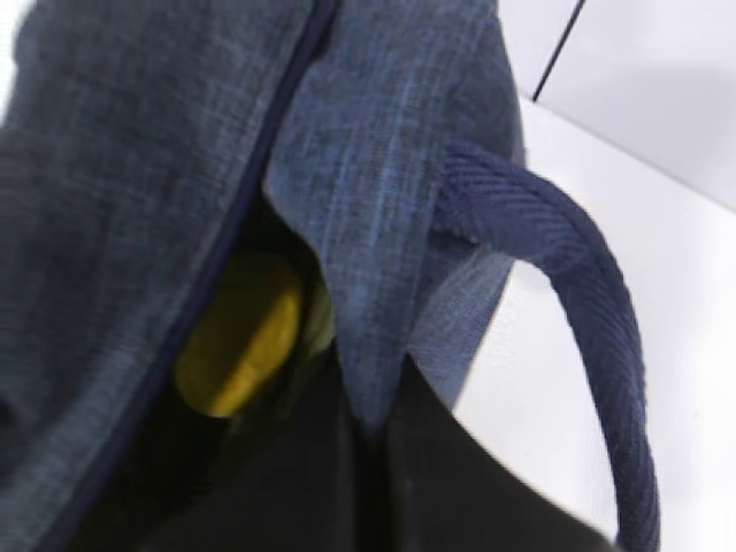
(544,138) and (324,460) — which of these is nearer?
(324,460)

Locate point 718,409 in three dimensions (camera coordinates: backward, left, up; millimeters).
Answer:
(-348, -213, -95)

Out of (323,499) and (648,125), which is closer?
(323,499)

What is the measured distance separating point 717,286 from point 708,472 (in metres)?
0.116

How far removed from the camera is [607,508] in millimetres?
332

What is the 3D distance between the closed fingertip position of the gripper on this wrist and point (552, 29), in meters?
0.300

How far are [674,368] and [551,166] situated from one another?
0.154 metres

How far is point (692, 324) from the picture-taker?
365mm

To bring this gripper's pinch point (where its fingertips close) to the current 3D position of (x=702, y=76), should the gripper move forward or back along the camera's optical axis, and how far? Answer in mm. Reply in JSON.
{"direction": "forward", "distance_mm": 192}

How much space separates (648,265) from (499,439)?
15.3cm

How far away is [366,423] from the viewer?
0.088m

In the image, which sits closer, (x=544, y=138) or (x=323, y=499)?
(x=323, y=499)

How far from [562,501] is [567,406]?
55 mm

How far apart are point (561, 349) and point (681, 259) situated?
0.103 metres

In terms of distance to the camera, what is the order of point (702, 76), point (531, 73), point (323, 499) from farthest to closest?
point (531, 73), point (702, 76), point (323, 499)

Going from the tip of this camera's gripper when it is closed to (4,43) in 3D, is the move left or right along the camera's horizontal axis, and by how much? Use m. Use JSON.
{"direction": "left", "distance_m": 0.274}

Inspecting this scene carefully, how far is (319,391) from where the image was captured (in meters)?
0.093

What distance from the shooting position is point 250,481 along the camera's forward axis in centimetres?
6.9

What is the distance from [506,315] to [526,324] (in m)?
0.014

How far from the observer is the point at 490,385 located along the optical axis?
13.96 inches

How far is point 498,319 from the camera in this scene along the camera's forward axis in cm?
36.7

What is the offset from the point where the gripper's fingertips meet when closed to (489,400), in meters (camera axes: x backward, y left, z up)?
(-0.231, -0.075, -0.065)

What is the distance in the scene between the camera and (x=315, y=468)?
72 mm

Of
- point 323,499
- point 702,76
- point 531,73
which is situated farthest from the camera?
point 531,73

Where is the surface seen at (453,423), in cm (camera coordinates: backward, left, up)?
(-8.4, -1.2, -2.5)

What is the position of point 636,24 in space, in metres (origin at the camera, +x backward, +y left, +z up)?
(-0.310, -0.145, 0.125)

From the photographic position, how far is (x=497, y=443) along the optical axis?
0.344 metres
